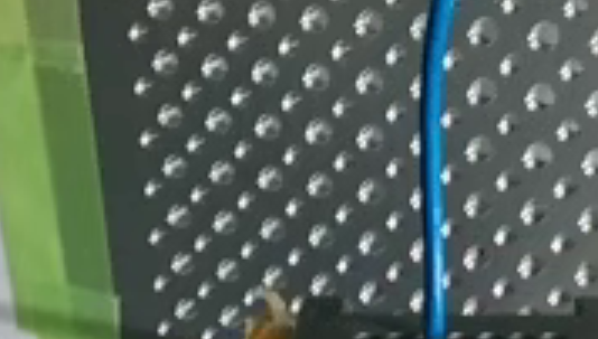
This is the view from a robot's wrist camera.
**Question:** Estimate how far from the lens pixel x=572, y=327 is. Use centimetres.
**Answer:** Around 12 centimetres.

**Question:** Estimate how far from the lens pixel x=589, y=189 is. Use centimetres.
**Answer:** Around 32 centimetres.

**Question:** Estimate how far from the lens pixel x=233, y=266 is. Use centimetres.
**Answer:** Around 40 centimetres.

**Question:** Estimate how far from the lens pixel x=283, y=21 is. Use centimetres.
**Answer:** Around 36 centimetres.

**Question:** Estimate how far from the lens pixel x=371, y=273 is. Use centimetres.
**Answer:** Around 37 centimetres.

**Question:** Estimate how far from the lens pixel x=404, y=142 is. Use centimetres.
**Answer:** Around 35 centimetres.

